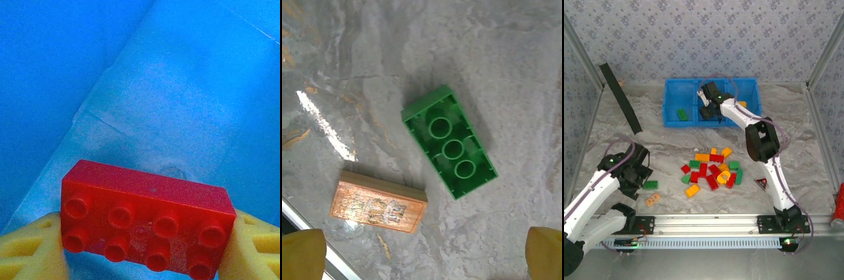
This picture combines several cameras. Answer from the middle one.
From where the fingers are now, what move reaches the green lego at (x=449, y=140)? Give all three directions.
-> Right 0.014 meters; up 0.007 meters; forward 0.071 meters.
